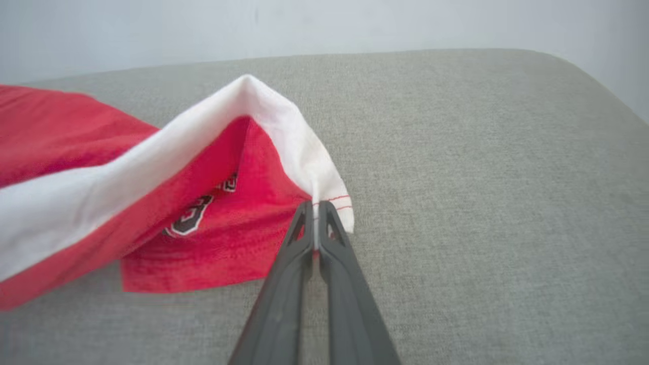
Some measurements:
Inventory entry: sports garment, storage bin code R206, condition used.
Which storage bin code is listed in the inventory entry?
R206
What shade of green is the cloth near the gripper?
The cloth isn't green; it is red with white.
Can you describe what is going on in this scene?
A dark two-fingered gripper is at the edge of a red and white piece of cloth with dark, white-outlined printing on it. The cloth lies partly folded on a grey, textured surface with rounded corners. A plain pale area is visible behind it.
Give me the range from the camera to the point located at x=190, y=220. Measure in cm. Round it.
12
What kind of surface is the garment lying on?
A grey, fabric-like surface
